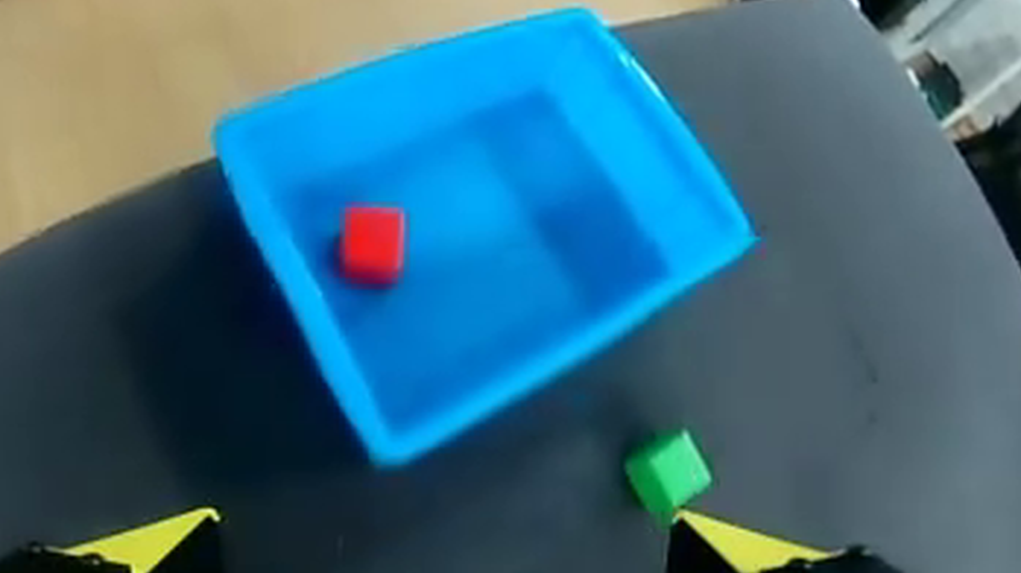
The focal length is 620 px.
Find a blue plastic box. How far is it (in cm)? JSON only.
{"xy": [548, 179], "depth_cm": 36.0}
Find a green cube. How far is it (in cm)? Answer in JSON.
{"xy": [665, 472], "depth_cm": 28.8}
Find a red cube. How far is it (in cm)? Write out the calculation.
Pixel: (373, 226)
Opposite edges: (371, 206), (371, 285)
Size in the image = 285 - 206 = 79 px
True size ≈ 3.8 cm
Distance from the camera = focal length * true size / size in the image = 620 * 3.8 / 79 = 29.8 cm
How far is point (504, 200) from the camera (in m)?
0.349
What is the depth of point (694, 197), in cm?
31.6
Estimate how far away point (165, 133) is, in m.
1.098
